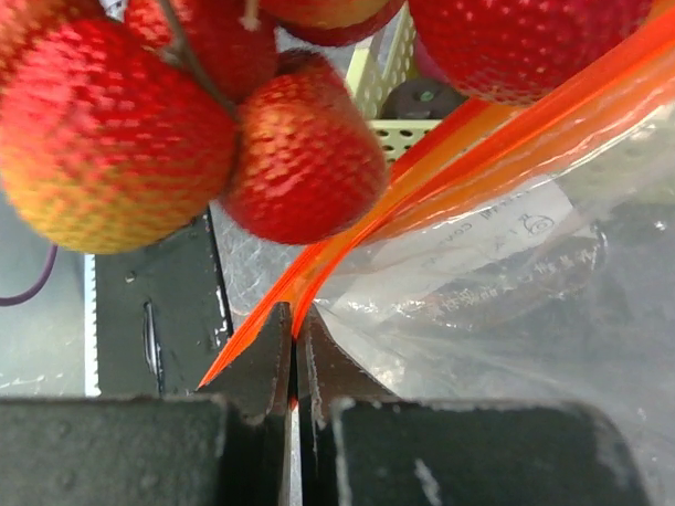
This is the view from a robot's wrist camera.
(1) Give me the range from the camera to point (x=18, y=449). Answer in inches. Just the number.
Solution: 1.2
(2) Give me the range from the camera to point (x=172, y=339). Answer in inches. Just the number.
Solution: 14.0
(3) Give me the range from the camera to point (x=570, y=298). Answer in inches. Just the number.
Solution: 11.4
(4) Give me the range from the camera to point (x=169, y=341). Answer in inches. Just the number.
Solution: 14.0
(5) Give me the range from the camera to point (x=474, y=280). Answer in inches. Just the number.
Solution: 12.2
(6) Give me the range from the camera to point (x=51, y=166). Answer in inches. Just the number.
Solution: 2.9
